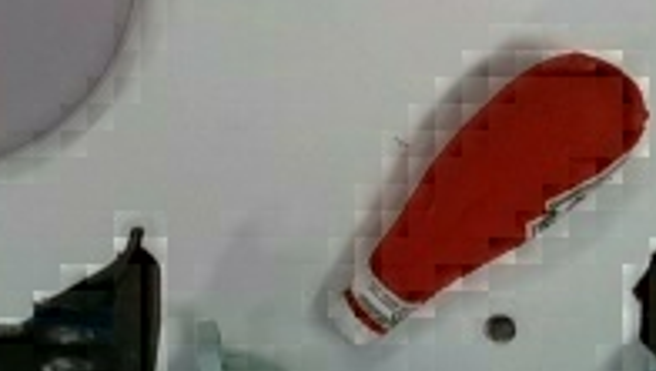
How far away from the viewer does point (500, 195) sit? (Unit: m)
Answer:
0.575
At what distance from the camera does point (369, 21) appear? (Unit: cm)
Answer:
59.5
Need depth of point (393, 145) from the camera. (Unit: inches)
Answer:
23.6
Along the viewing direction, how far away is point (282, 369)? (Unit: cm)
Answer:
59.7
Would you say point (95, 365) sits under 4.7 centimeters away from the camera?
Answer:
No.
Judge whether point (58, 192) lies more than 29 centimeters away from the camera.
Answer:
Yes.
